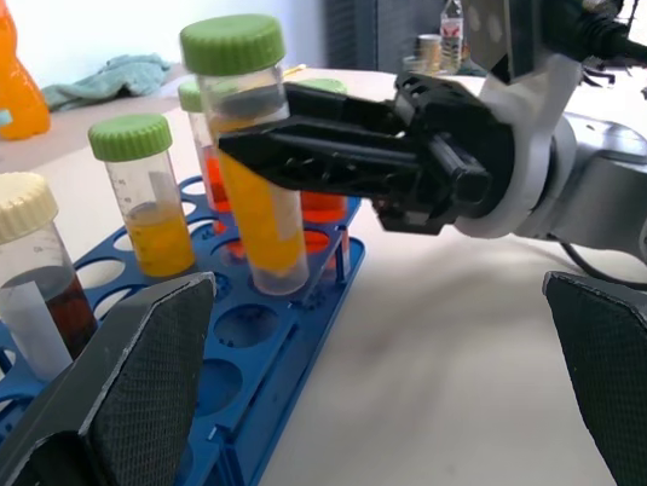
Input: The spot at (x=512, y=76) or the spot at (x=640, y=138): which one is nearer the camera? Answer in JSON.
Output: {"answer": "spot at (x=512, y=76)"}
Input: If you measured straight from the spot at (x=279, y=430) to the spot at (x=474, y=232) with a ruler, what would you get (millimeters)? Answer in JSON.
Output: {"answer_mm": 127}
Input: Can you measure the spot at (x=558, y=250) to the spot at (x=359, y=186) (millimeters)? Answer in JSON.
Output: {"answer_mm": 193}
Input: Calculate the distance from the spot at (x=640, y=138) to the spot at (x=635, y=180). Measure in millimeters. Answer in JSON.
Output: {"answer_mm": 27}
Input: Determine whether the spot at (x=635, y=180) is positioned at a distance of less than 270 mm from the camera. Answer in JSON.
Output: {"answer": true}
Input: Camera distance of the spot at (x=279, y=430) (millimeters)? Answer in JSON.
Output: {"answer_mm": 208}
